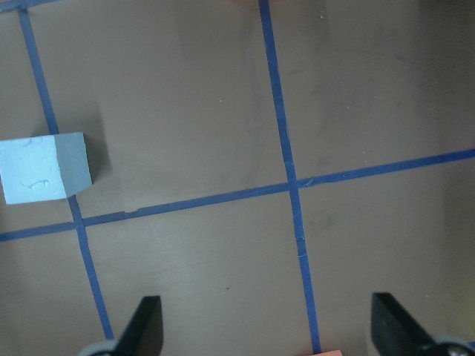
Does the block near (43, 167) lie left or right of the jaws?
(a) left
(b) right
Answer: a
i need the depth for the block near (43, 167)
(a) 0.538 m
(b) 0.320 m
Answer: b
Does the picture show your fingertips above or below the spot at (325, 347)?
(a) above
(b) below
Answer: a
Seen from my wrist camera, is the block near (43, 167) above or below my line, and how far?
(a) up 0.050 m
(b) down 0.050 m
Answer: a
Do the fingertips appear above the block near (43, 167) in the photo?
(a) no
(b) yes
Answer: a
